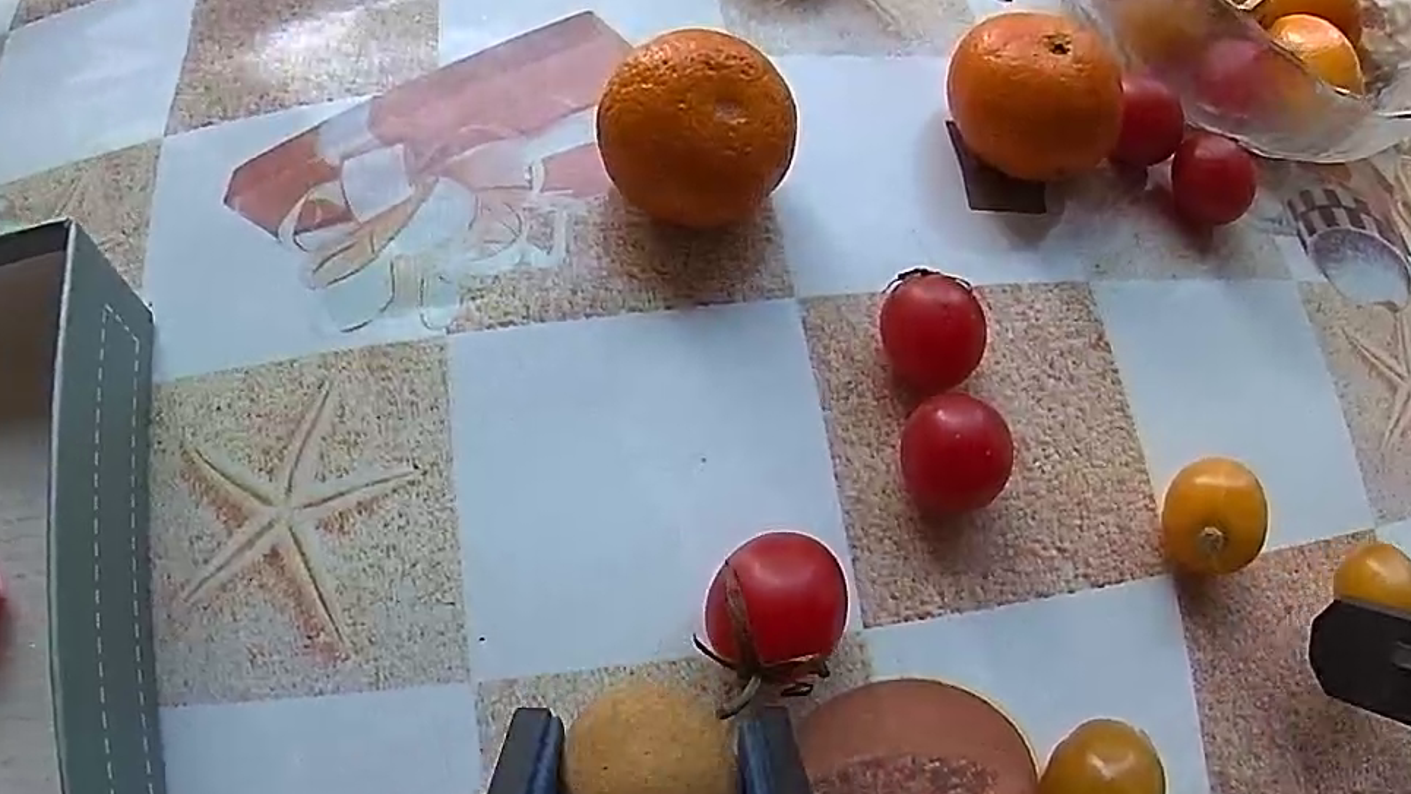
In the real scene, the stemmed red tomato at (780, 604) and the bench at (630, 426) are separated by 46 millimeters, point to point.
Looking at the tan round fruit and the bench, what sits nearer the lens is the tan round fruit.
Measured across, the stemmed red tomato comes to 23 millimeters.
